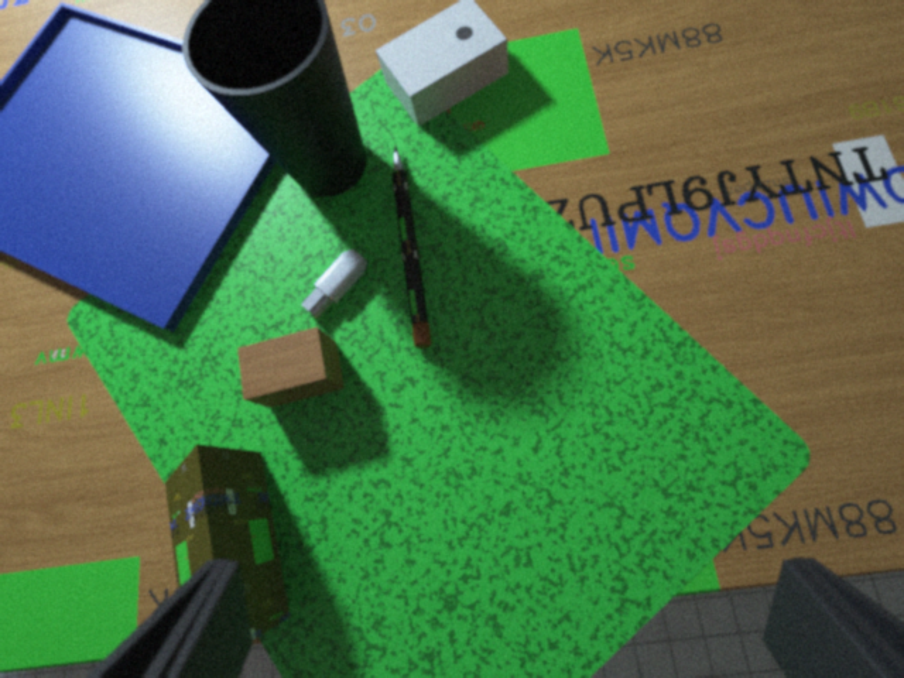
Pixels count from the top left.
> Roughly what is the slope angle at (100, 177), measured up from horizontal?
0°
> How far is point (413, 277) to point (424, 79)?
13.5 centimeters
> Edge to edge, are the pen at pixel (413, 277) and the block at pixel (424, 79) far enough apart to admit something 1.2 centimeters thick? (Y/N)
Y
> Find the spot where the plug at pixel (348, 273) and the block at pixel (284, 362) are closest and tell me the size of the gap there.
1.8 centimeters
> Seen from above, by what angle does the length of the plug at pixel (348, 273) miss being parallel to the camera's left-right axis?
50°
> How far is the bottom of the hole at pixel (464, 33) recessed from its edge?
0.6 centimeters
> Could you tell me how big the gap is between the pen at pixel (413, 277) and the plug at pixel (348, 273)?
2.4 centimeters
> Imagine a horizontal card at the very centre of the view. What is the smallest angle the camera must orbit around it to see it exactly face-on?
17°
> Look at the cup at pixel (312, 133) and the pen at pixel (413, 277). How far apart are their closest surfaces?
2.0 centimeters
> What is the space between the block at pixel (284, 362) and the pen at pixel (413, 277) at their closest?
4.9 centimeters
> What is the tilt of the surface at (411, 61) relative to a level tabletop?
0°
